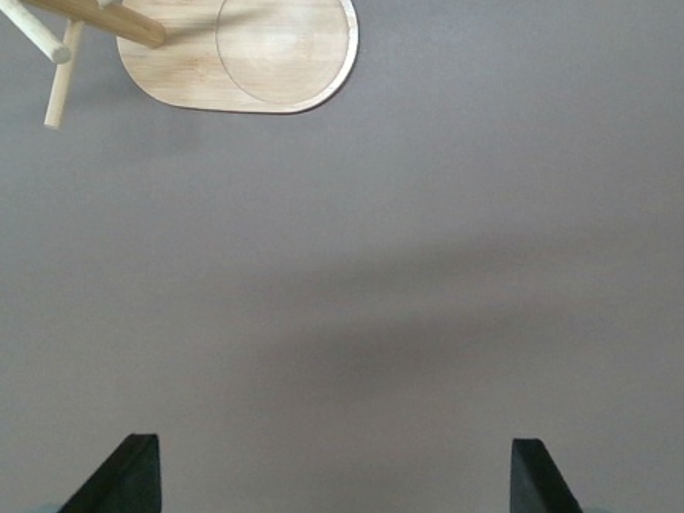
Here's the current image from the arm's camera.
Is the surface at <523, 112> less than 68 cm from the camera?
Yes
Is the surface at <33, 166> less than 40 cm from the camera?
No
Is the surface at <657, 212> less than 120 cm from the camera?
Yes
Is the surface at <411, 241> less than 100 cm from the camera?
Yes
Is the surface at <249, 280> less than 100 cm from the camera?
Yes
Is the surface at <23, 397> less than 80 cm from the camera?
Yes
